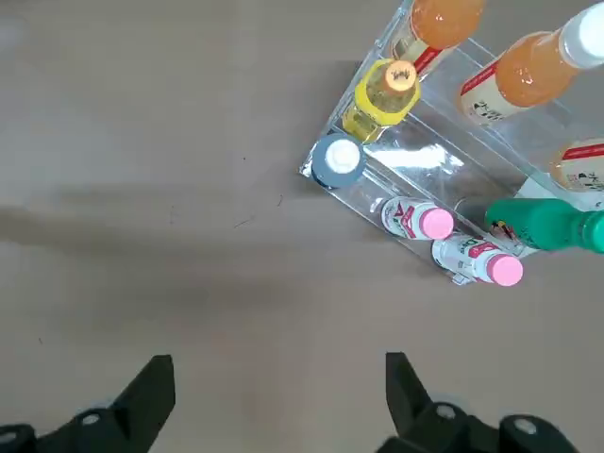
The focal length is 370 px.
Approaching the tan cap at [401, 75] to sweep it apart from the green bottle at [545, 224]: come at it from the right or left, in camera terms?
right
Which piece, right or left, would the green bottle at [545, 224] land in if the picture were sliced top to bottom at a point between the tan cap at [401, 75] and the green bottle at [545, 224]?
right
